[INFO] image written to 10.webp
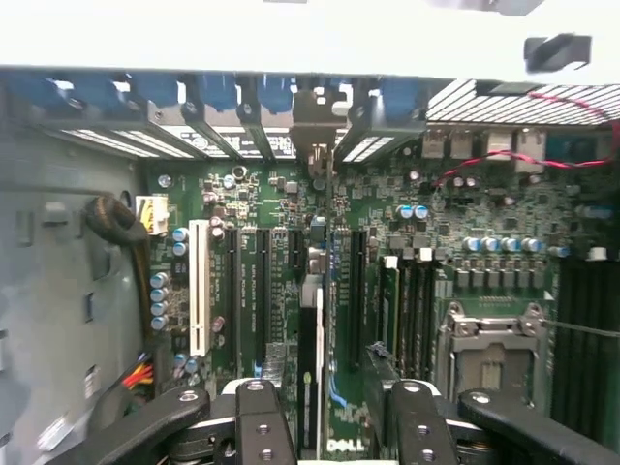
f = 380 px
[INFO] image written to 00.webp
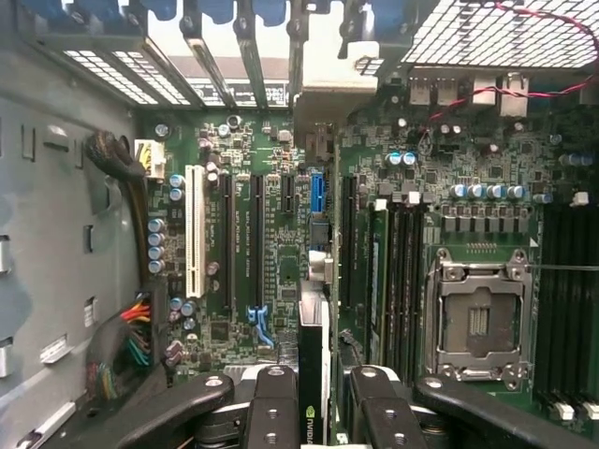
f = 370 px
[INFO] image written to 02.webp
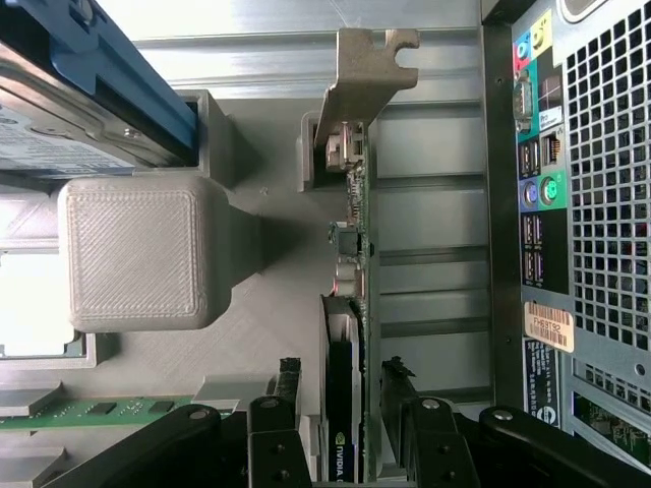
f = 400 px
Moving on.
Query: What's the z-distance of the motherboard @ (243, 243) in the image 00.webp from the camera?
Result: Approx. 9.9in
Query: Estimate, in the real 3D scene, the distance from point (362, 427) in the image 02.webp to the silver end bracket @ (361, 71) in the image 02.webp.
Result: Approx. 4.5in
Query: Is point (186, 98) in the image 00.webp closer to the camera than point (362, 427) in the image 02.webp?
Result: No
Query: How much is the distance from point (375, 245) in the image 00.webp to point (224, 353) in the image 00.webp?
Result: Approx. 5.1in
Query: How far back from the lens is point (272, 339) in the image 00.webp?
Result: Approx. 10.0in
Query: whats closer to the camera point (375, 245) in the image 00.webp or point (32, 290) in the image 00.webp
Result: Point (32, 290) in the image 00.webp
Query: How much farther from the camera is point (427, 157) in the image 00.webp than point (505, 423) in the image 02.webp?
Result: 6.3in
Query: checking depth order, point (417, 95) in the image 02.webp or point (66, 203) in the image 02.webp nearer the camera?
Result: Point (66, 203) in the image 02.webp
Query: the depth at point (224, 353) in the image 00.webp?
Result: Approx. 10.1in
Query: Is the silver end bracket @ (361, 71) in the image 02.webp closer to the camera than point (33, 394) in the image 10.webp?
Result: Yes
